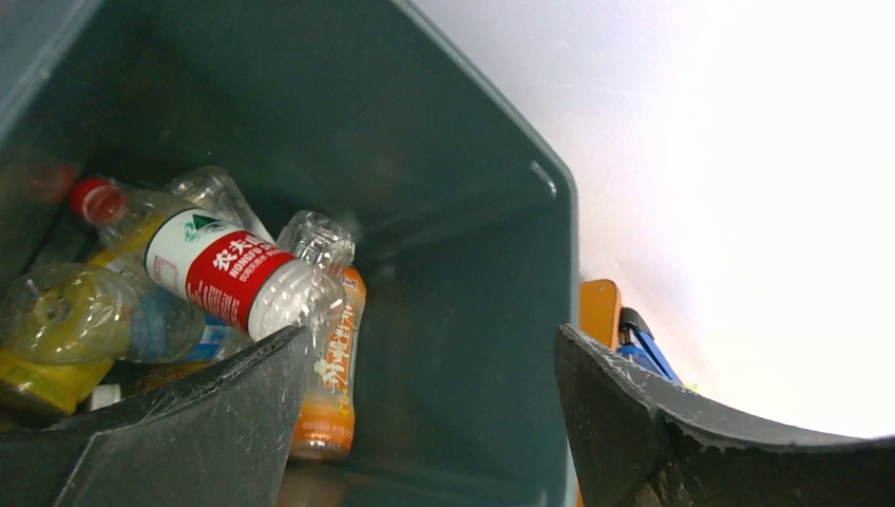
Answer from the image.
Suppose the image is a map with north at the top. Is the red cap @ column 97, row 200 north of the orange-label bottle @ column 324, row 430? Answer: yes
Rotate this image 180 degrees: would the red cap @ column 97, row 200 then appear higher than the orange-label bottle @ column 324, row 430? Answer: no
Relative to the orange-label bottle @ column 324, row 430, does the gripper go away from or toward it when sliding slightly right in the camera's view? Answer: away from
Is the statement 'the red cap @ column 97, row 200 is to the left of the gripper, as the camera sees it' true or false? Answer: true
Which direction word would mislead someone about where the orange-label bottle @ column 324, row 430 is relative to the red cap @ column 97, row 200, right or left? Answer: left
